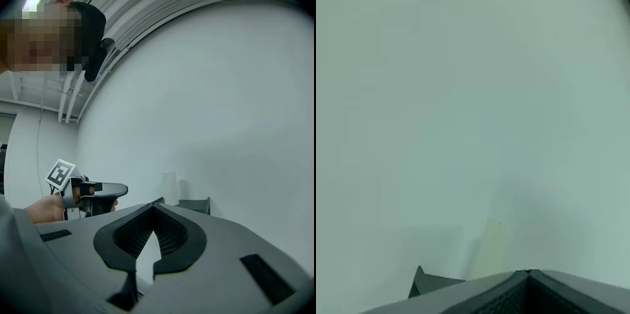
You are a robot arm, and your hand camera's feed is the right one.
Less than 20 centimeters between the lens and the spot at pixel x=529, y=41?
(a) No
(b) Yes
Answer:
(a) No
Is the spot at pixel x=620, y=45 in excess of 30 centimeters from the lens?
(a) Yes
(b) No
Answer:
(a) Yes
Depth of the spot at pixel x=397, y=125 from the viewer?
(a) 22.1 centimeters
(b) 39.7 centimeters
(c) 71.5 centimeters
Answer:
(a) 22.1 centimeters
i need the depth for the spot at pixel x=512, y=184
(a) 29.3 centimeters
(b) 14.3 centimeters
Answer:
(a) 29.3 centimeters
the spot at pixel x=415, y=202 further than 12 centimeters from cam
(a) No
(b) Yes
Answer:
(b) Yes
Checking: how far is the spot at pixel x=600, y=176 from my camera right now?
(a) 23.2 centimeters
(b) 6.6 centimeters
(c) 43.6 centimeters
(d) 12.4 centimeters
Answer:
(c) 43.6 centimeters
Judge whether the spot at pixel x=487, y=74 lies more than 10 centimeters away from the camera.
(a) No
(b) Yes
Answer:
(b) Yes
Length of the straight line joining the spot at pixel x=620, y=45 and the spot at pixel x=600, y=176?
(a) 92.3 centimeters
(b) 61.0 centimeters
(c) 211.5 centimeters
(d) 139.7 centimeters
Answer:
(b) 61.0 centimeters
